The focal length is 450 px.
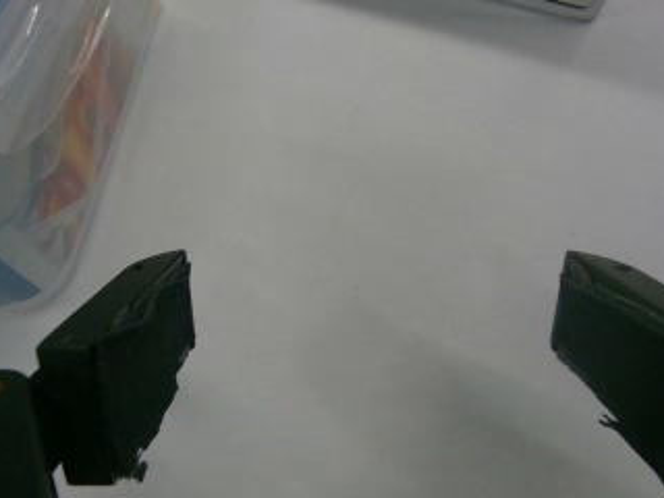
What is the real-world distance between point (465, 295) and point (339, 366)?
4.6 centimetres

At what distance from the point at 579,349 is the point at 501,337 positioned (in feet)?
0.172

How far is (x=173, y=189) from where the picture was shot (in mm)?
173

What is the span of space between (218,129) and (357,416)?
126 mm

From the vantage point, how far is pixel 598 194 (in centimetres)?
16.0

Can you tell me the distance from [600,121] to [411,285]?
0.106 meters

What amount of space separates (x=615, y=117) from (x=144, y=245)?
18.7 cm

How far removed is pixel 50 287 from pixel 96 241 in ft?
0.070

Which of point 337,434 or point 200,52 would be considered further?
point 200,52

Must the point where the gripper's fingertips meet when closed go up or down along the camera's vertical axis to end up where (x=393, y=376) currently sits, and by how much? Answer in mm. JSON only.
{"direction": "down", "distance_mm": 31}

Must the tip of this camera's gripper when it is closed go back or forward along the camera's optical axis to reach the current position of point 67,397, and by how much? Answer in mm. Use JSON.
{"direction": "back", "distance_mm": 50}

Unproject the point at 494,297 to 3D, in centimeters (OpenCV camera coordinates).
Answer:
(5.2, 1.5, 14.3)

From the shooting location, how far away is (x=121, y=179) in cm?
17.7

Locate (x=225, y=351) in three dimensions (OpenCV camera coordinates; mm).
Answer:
(-33, 32, 139)

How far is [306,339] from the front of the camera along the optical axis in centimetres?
14.0

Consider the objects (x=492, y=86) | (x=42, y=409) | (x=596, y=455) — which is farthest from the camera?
(x=492, y=86)

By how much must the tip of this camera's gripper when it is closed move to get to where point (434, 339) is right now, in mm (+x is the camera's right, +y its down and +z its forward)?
(22, 21, 25)

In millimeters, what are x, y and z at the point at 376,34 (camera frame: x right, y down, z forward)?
(21, -102, 214)

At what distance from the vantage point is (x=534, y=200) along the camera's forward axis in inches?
6.31

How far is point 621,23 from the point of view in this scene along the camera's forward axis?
0.207m

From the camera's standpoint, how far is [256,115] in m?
0.190

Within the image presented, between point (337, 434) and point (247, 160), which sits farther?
point (247, 160)

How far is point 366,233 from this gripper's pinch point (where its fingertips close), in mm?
47

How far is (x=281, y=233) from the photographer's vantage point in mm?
160

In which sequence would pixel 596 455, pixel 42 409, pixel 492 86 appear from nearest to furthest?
pixel 42 409, pixel 596 455, pixel 492 86

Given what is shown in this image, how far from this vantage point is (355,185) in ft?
0.552

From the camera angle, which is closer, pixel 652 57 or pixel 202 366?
pixel 202 366
